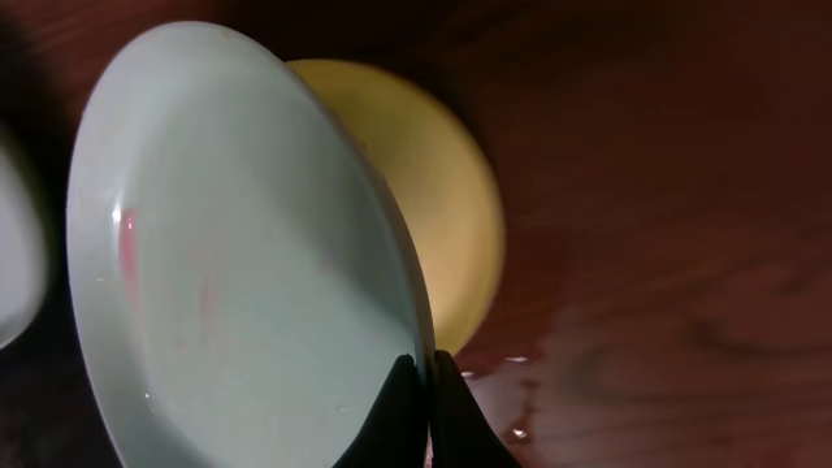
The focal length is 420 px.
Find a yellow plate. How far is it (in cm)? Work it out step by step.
Location: (447, 222)
Edges: (361, 64), (489, 305)
Apparent span = sqrt((489 - 361)**2 + (305 - 64)**2) = 273 px
Real span ~ 14.2 cm
Depth = focal length * real span / apparent span = 420 * 14.2 / 273 = 21.8 cm
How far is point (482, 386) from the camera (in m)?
0.256
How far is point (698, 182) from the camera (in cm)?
22.6
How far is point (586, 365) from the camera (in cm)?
24.9
